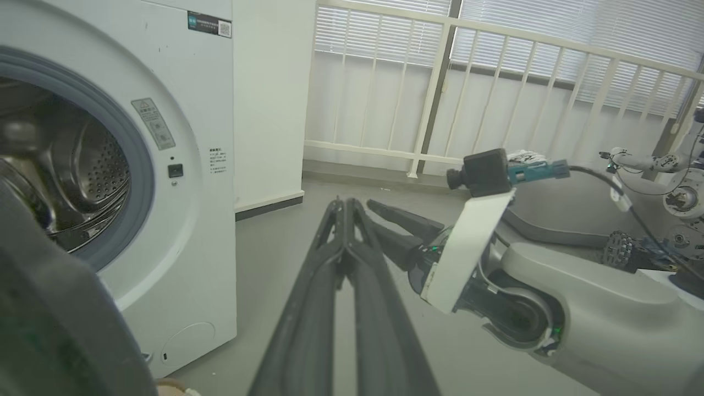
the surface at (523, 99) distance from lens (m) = 1.40
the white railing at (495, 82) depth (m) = 1.38
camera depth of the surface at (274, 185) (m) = 1.34
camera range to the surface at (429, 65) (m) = 1.36
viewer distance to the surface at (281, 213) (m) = 1.32
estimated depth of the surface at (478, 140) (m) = 1.51
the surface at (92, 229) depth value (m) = 0.43
